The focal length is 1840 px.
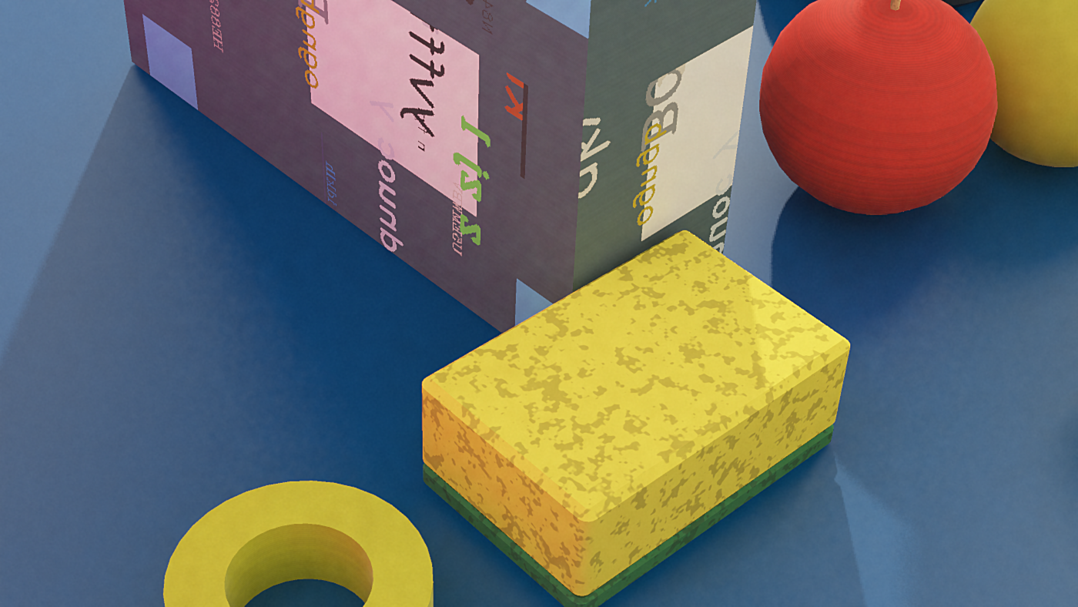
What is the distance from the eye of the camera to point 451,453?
42.5 cm

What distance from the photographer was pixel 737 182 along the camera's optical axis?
1.763 feet

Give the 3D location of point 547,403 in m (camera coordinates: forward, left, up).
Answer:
(0.417, -0.002, -0.023)

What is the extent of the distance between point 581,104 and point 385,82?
75 mm

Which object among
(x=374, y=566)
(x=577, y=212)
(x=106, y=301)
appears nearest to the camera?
(x=374, y=566)

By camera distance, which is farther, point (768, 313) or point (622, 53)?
point (768, 313)

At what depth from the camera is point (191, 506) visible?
43.6cm

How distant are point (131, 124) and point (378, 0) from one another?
0.126 meters

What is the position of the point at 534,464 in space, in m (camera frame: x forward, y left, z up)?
(0.403, 0.001, -0.035)

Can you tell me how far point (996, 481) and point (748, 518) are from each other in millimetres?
64

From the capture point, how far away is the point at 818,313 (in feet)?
1.625

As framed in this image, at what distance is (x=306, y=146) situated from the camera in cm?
51.5

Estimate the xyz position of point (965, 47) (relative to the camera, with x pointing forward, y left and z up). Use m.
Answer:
(0.495, -0.115, 0.069)

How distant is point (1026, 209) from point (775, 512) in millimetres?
147

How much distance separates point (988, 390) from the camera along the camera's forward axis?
1.560 feet

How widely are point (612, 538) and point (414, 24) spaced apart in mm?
136

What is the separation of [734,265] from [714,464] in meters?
0.059

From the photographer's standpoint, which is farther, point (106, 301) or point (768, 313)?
point (106, 301)

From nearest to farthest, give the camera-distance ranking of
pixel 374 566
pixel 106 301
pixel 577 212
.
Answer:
pixel 374 566 < pixel 577 212 < pixel 106 301

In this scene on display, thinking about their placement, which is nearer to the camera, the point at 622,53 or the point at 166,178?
the point at 622,53

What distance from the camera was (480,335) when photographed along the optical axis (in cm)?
48.4

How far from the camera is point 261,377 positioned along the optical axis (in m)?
0.470

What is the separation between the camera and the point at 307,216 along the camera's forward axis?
51.9 cm
